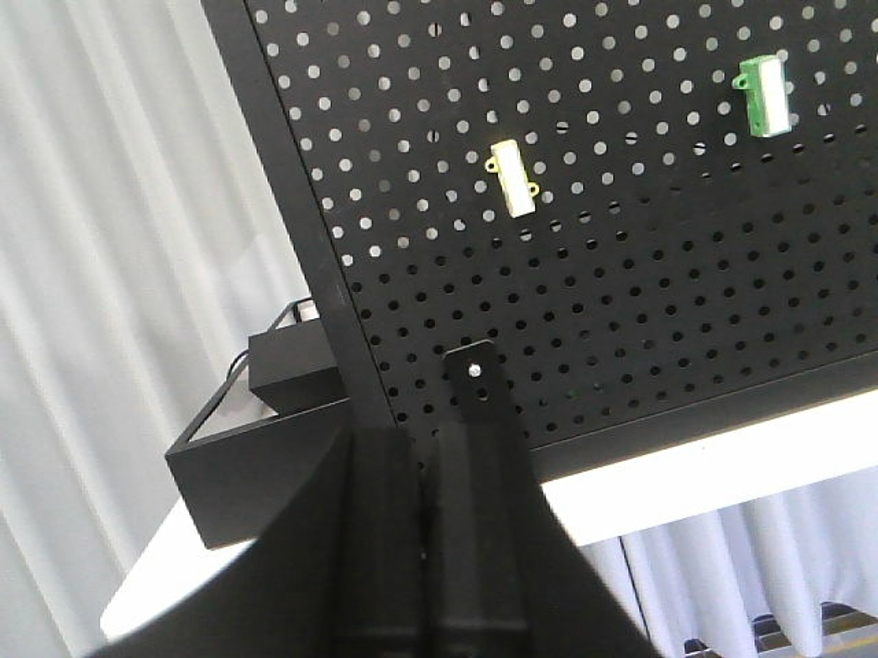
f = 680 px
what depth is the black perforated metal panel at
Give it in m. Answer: 0.357 meters
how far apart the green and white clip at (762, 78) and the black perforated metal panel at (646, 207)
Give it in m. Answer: 0.078 meters
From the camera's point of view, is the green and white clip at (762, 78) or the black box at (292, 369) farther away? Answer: The black box
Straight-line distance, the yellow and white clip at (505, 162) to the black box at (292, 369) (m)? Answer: 0.190 meters
